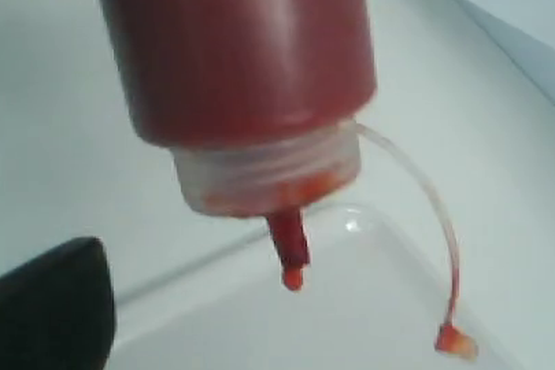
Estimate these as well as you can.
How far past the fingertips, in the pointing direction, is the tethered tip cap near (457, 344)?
Still 22.1 cm.

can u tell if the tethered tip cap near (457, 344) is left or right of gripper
Right!

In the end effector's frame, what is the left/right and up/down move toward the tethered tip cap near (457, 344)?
It's 4.7 cm right and 17.6 cm down.

